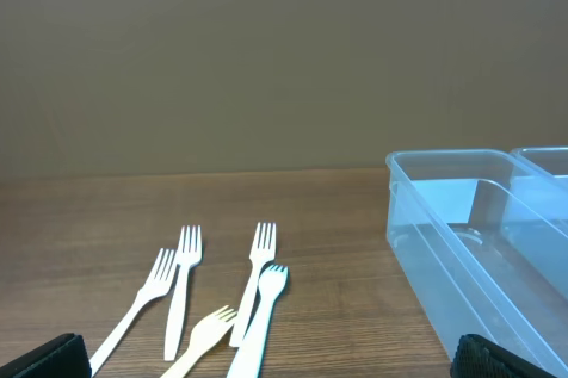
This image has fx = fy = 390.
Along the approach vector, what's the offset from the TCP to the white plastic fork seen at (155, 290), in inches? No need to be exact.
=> about 9 inches
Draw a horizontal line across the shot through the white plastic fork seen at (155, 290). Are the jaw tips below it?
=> yes
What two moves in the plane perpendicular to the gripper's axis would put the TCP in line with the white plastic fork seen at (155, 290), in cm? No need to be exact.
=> left 12 centimetres and down 16 centimetres
